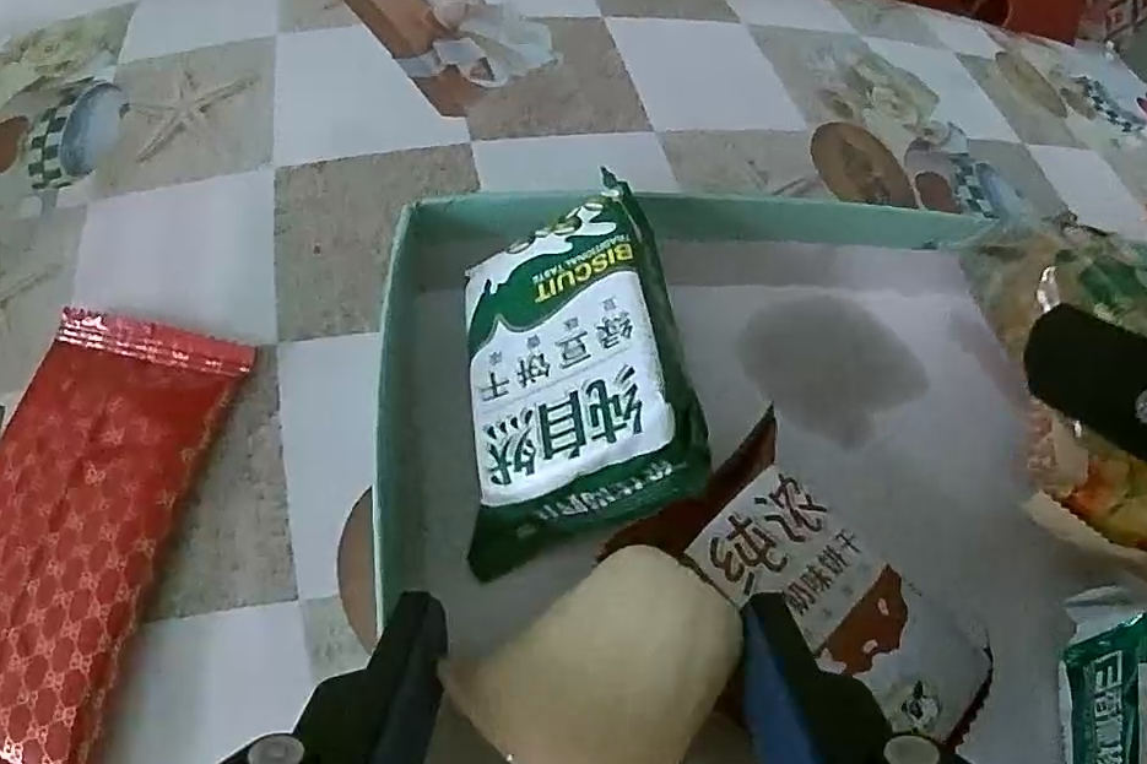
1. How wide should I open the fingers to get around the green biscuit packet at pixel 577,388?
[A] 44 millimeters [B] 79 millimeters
[A] 44 millimeters
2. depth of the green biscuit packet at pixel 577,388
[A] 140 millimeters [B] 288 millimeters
[A] 140 millimeters
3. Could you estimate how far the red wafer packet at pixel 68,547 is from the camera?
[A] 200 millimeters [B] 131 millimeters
[B] 131 millimeters
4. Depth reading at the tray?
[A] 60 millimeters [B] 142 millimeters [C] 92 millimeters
[B] 142 millimeters
